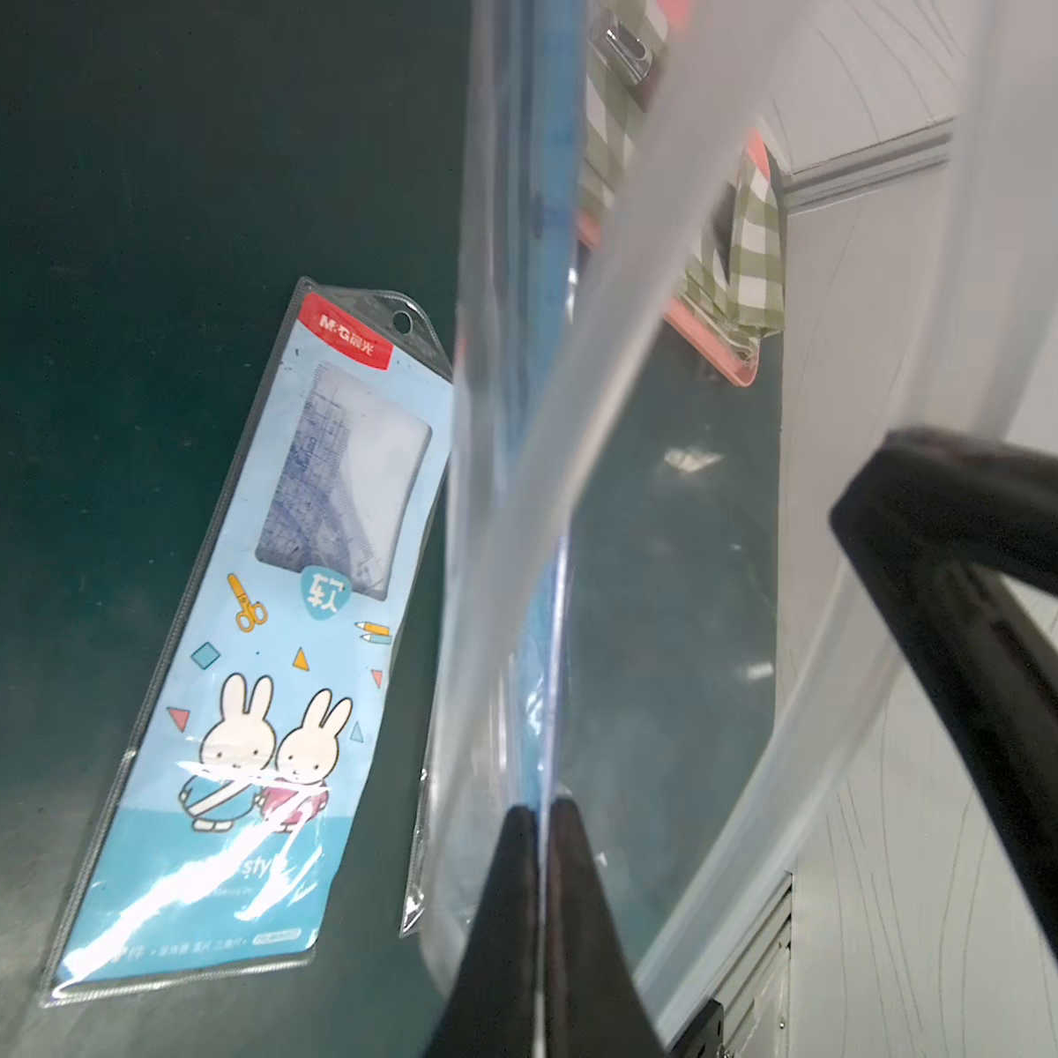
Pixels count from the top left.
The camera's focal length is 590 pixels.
Q: Give me the range from the camera to the rabbit-printed blue packet at pixel 223,828. [mm] Just the number.
A: 193
Q: For the rabbit-printed blue packet at pixel 223,828, is its width over 200 mm?
A: no
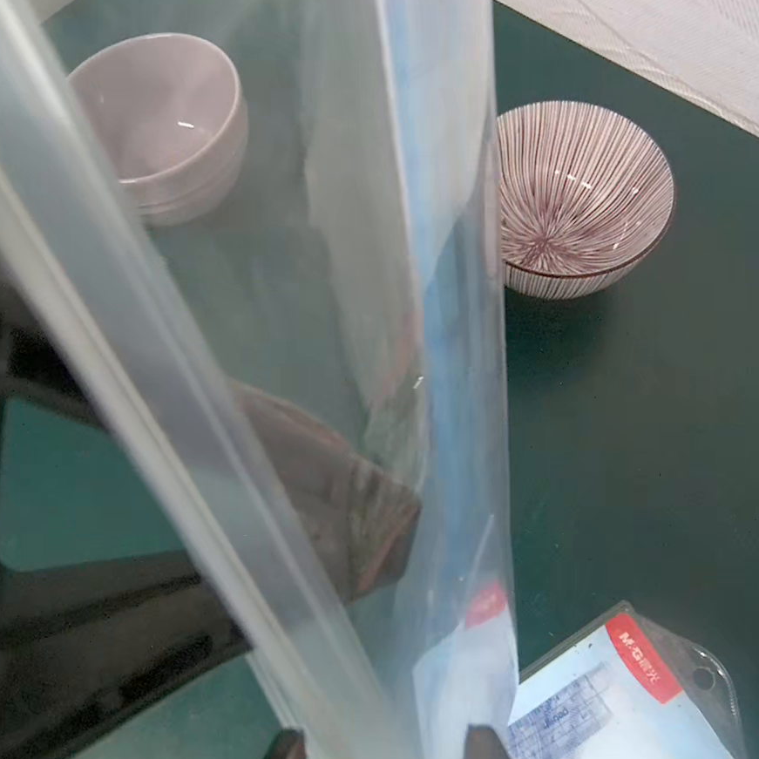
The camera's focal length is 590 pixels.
Q: Give me the range from the camera to the striped bowl at pixel 584,169. [mm] Just the number.
A: 348
Q: For the striped bowl at pixel 584,169, is its width over 230 mm?
A: no
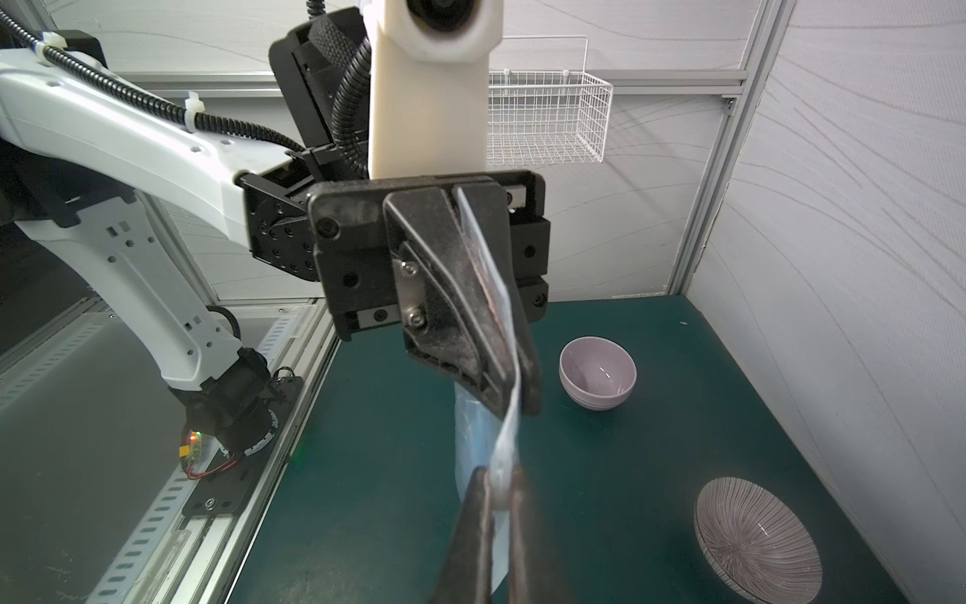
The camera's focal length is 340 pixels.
Q: Give me the range from the camera to the lilac bowl at pixel 598,372. [mm] Just the number.
A: 582
Q: For the lilac bowl at pixel 598,372, is its width over 280 mm?
A: no
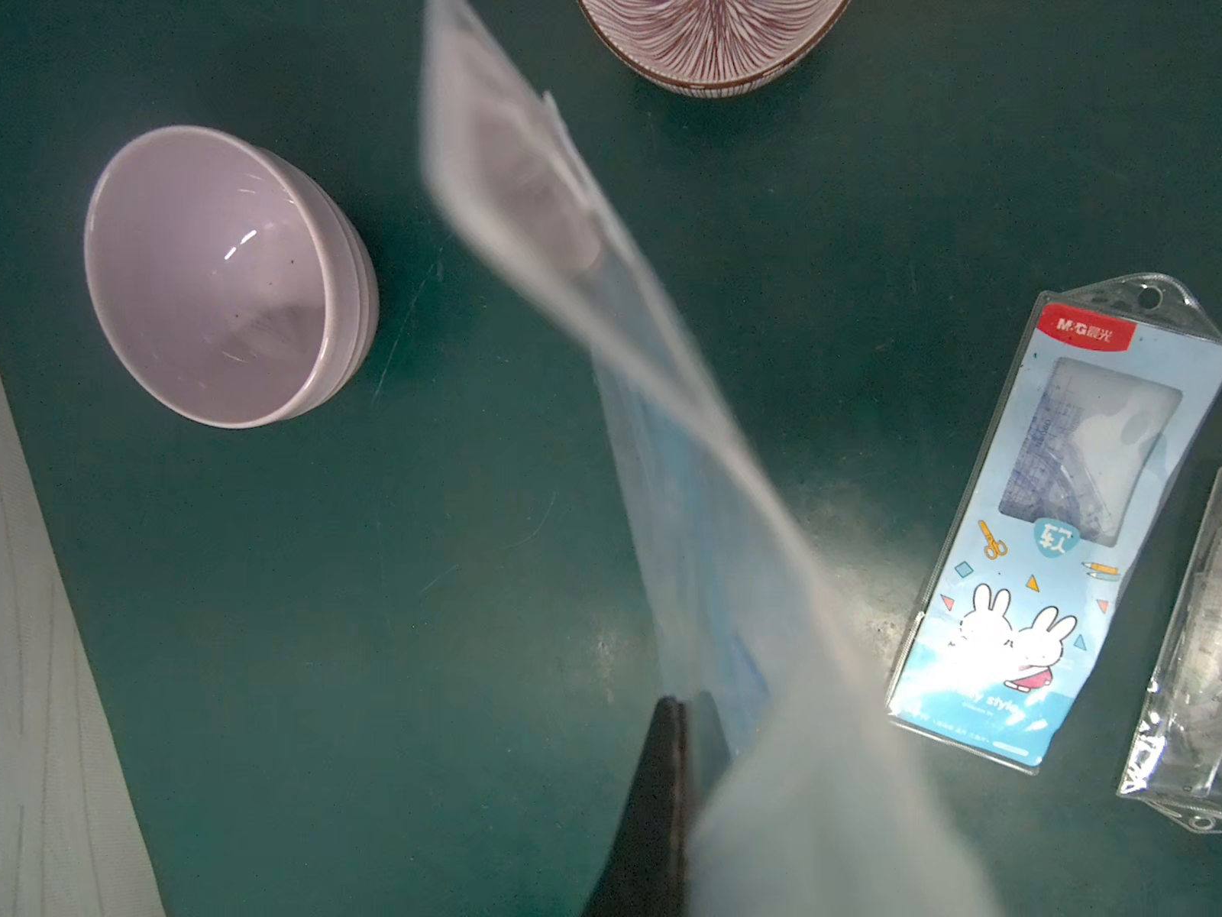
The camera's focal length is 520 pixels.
Q: Give me the range from the camera to the bowl at pixel 232,284. [mm] Just the number.
A: 259
Q: For the blue rabbit-print ruler pack at pixel 1118,374, is its width over 100 mm?
A: no
